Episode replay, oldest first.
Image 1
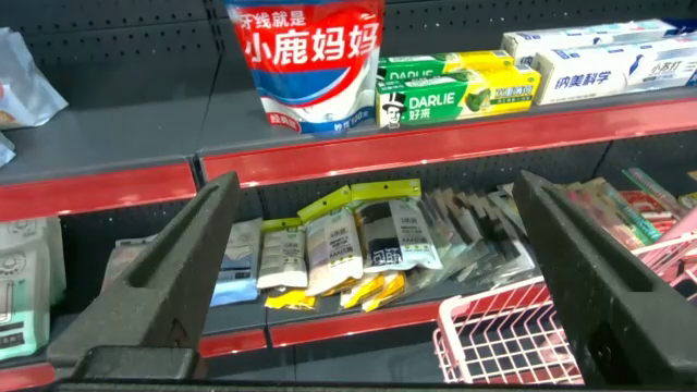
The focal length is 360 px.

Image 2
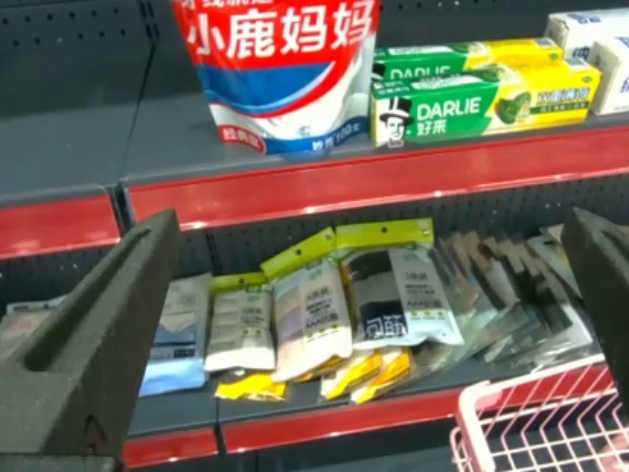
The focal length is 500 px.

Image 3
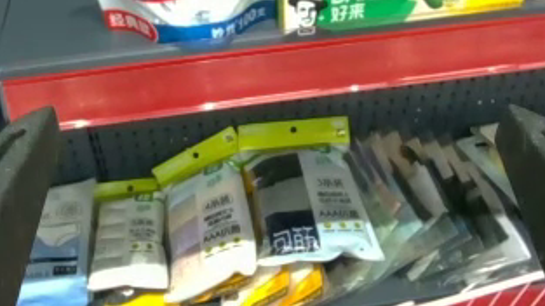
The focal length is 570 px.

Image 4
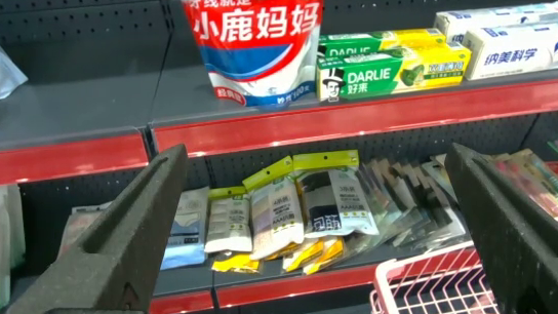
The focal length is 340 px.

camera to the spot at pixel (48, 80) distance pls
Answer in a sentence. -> The distance from the camera to the spot at pixel (48, 80) is 19.8 in.
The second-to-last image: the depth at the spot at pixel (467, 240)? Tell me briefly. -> The depth of the spot at pixel (467, 240) is 31.2 in.
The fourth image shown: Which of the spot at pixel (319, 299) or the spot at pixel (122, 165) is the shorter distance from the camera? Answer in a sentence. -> Between the spot at pixel (319, 299) and the spot at pixel (122, 165), the one closer to the camera is the spot at pixel (122, 165).
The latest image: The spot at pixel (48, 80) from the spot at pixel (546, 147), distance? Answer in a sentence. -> From the spot at pixel (48, 80) to the spot at pixel (546, 147) it is 49.0 in.
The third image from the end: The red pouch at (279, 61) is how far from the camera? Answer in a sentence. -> Looking through the camera, the red pouch at (279, 61) is about 14.2 in away.
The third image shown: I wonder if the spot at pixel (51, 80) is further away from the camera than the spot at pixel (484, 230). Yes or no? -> no
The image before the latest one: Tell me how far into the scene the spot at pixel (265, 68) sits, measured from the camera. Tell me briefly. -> The spot at pixel (265, 68) sits 16.1 in from the camera.
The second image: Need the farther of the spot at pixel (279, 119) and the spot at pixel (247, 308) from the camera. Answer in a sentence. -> Ranking the spot at pixel (279, 119) and the spot at pixel (247, 308) by depth, the farther comes out as the spot at pixel (247, 308).
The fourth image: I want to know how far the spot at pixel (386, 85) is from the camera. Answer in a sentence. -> The scene depth at the spot at pixel (386, 85) is 16.2 in.
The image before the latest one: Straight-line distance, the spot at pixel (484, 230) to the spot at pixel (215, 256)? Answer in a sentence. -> A straight line from the spot at pixel (484, 230) to the spot at pixel (215, 256) would be 14.9 in long.
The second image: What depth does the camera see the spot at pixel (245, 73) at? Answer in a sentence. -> Along the camera's viewing axis, the spot at pixel (245, 73) is 14.4 in out.
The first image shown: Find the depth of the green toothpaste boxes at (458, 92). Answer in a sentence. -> The scene depth at the green toothpaste boxes at (458, 92) is 15.7 in.
